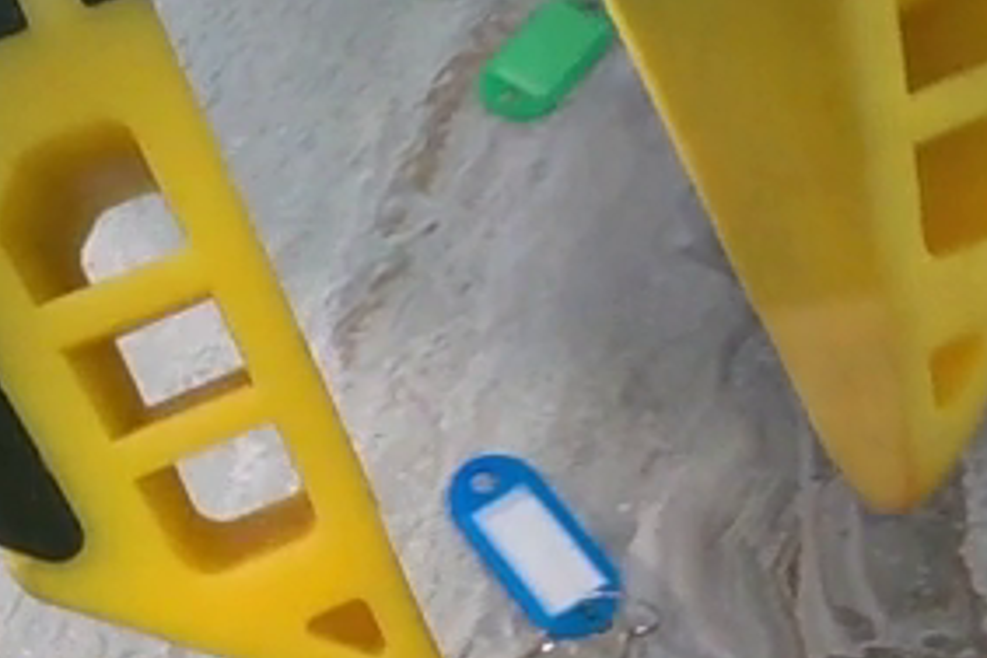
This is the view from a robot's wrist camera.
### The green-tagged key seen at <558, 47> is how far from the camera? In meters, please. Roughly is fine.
0.36 m

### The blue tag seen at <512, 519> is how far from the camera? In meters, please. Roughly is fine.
0.30 m

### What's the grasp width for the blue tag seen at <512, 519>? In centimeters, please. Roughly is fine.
2 cm

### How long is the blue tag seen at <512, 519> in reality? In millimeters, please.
49 mm

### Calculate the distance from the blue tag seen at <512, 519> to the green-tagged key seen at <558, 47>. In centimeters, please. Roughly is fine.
14 cm

